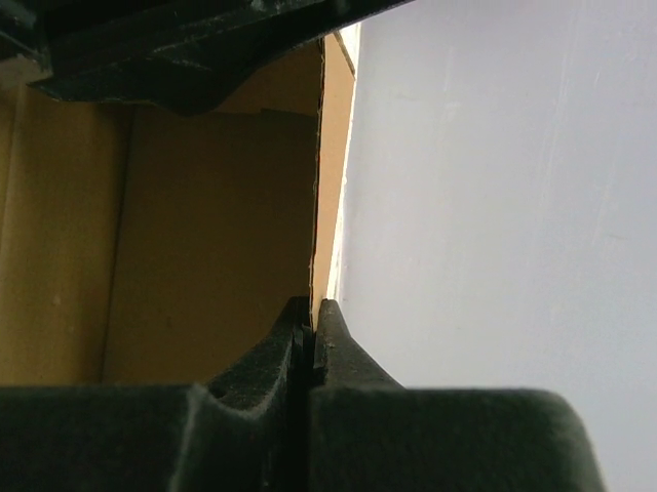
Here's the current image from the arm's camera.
Q1. Does the camera see the spot at (x=439, y=221) at a greater distance than the spot at (x=105, y=136)?
A1. Yes

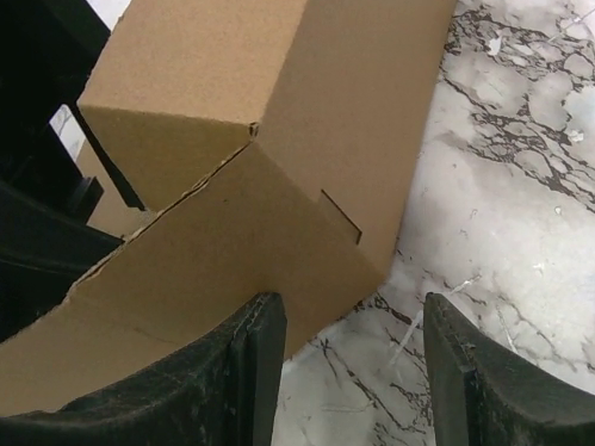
Q2. Does the camera see the spot at (x=4, y=147) at a greater distance than the spot at (x=428, y=57)?
A2. No

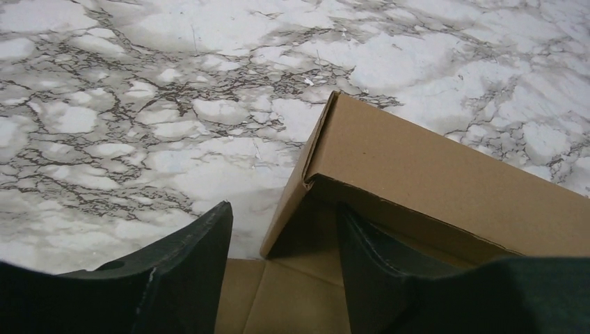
Q3. Does the camera see the spot at (x=35, y=232) at a greater distance than the spot at (x=325, y=167)?
A3. Yes

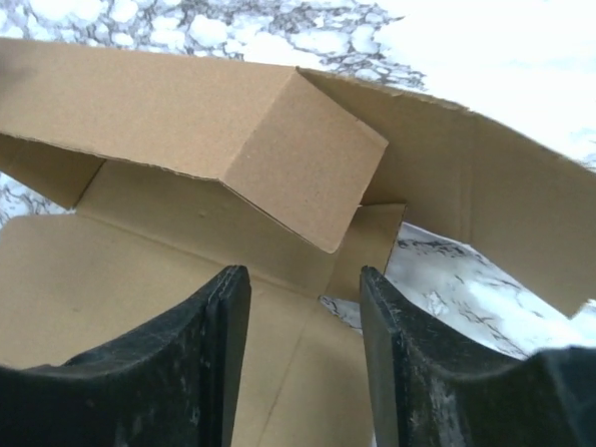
Q4. Does the camera see the spot at (x=496, y=11) at a greater distance than the spot at (x=427, y=168)?
A4. Yes

